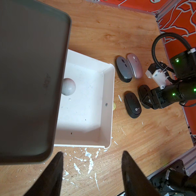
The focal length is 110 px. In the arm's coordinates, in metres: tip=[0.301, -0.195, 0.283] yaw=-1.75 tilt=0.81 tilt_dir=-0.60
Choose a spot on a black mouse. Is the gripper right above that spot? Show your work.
Black mouse: at (132, 105)
Spot straight below the gripper: (75, 146)
Gap right in the picture ~ 0.273 m
Gap up in the picture ~ 0.098 m
Picture right, in the arm's axes = (cos(yaw), sin(yaw)) = (cos(-1.75), sin(-1.75)) = (-0.178, -0.984)
Picture up, in the arm's axes = (-sin(yaw), cos(yaw)) = (0.984, -0.178)
Move = gap right * picture right + gap up * picture up = 0.273 * (-0.178, -0.984) + 0.098 * (0.984, -0.178) = (0.048, -0.286) m
Goal = tip + move = (0.301, -0.195) + (0.048, -0.286) = (0.349, -0.481) m
Length of the move = sqrt(0.048**2 + (-0.286)**2) = 0.290 m
Lined up (within 0.02 m)? 0.290 >= 0.02, so no
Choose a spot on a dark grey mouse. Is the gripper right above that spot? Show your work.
Dark grey mouse: at (123, 71)
Spot straight below the gripper: (75, 146)
Gap right in the picture ~ 0.238 m
Gap up in the picture ~ 0.225 m
Picture right, in the arm's axes = (cos(yaw), sin(yaw)) = (cos(-1.75), sin(-1.75)) = (-0.178, -0.984)
Picture up, in the arm's axes = (-sin(yaw), cos(yaw)) = (0.984, -0.178)
Move = gap right * picture right + gap up * picture up = 0.238 * (-0.178, -0.984) + 0.225 * (0.984, -0.178) = (0.179, -0.274) m
Goal = tip + move = (0.301, -0.195) + (0.179, -0.274) = (0.480, -0.469) m
Length of the move = sqrt(0.179**2 + (-0.274)**2) = 0.327 m
Lined up (within 0.02 m)? 0.327 >= 0.02, so no
